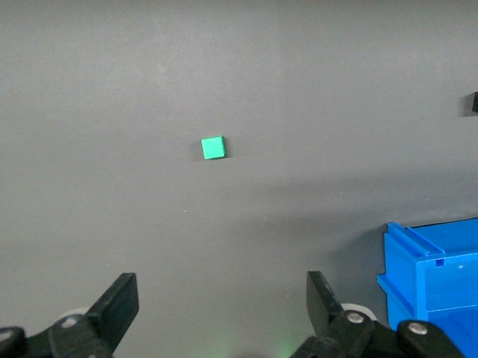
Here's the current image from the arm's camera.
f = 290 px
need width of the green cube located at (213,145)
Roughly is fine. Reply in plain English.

The green cube located at (213,145) is approximately 0.04 meters in width.

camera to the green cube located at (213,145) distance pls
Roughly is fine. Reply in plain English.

The z-distance from the camera to the green cube located at (213,145) is 0.51 meters.

